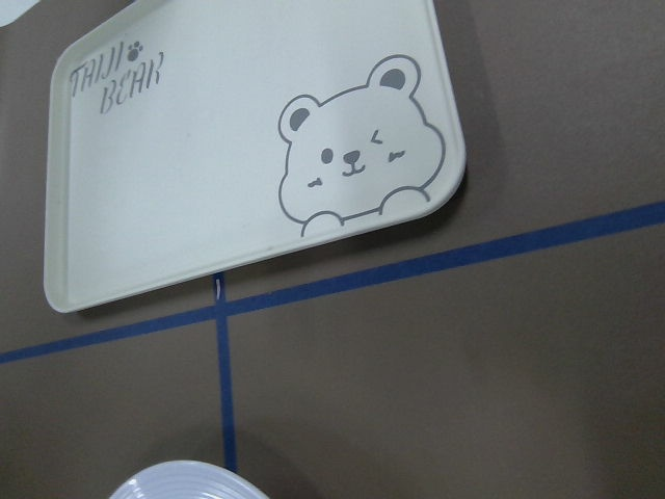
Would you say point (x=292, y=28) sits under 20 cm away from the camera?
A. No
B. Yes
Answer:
A. No
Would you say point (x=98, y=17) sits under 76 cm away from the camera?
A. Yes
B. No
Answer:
A. Yes
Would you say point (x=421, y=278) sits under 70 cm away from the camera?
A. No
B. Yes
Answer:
B. Yes
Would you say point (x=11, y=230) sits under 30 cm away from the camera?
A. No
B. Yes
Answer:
A. No
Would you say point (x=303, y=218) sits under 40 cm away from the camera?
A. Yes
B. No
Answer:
A. Yes
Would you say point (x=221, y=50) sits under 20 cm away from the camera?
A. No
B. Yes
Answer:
A. No
